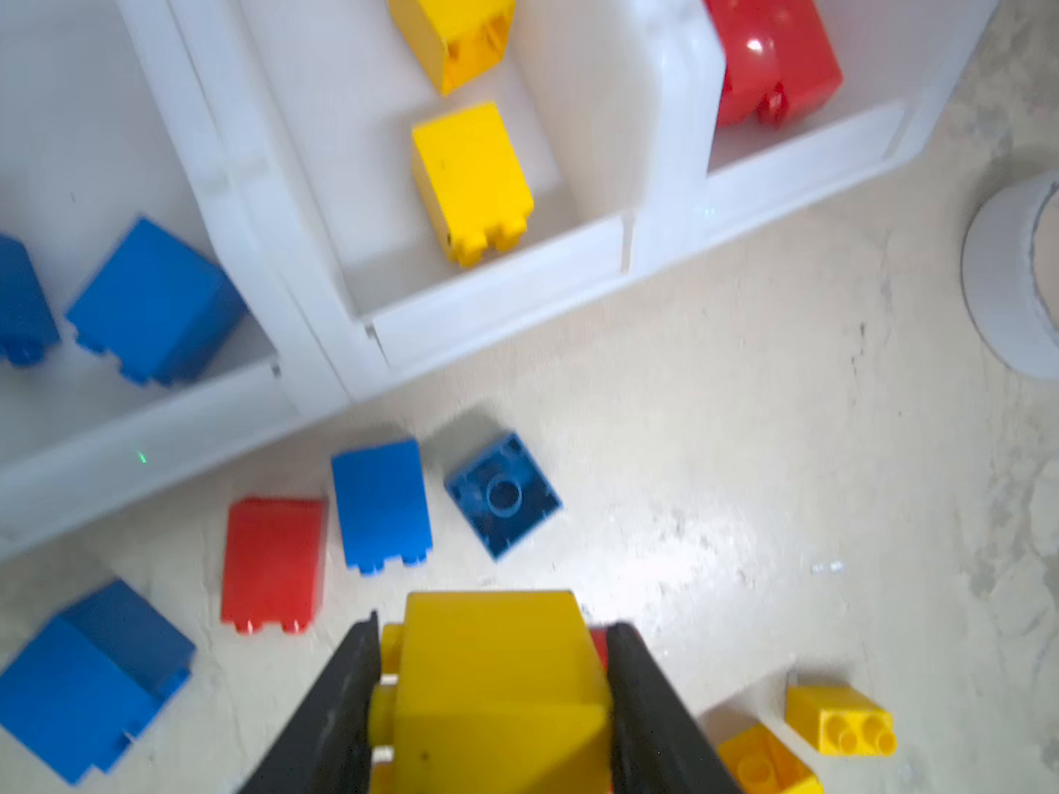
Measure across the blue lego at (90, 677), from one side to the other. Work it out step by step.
True span ≈ 4.2 cm
Edges: (39, 632), (146, 726)
Span in pixels = √((146 - 39)² + (726 - 632)²) = 142 px
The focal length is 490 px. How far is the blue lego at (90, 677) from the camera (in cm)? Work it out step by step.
Depth = focal length × true span / span in pixels = 490 × 4.2 / 142 = 14.5 cm
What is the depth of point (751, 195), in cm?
17.7
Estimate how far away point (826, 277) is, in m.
0.225
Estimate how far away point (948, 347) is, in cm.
23.1
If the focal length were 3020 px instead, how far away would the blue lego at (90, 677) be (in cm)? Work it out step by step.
Depth = focal length × true span / span in pixels = 3020 × 4.2 / 142 = 89.3 cm
